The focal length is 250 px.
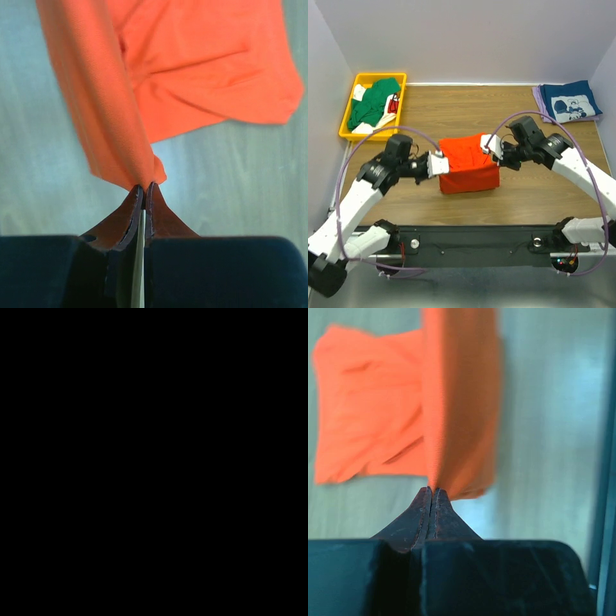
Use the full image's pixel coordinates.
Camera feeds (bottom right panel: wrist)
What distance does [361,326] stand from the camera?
1.179ft

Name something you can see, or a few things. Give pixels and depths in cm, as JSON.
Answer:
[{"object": "cloth", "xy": [371, 430], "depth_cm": 34.6}]

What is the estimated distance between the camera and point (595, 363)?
294 mm

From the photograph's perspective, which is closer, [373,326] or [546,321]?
[546,321]

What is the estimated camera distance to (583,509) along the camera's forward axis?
11.36 inches

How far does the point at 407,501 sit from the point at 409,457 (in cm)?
5.9

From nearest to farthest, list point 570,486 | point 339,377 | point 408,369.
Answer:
1. point 570,486
2. point 408,369
3. point 339,377

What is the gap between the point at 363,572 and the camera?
32mm

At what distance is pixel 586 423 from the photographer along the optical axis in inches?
11.52

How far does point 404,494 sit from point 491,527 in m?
0.121

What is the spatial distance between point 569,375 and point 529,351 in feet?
0.182

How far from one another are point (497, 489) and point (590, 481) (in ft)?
0.337

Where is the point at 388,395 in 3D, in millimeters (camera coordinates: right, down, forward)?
(-101, -91, 340)

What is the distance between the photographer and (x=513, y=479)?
1.002ft

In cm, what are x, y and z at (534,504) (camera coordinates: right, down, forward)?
(8.5, 5.0, 29.9)

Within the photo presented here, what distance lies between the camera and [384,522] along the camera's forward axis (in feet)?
1.102

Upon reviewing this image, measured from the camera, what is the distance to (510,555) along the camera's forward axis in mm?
33

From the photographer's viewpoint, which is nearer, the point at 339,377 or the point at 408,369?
the point at 408,369
